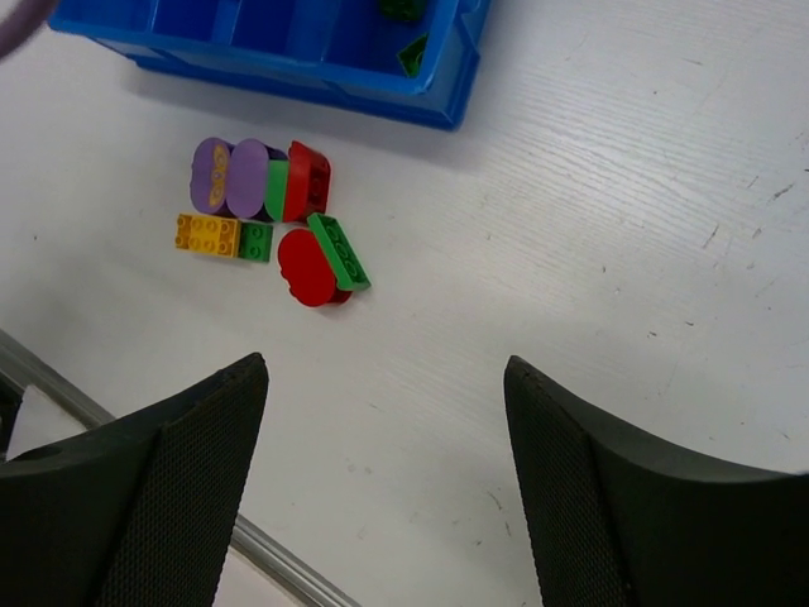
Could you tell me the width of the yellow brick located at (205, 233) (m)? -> Approximately 0.031 m.
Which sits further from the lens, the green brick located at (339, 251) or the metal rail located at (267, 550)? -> The metal rail.
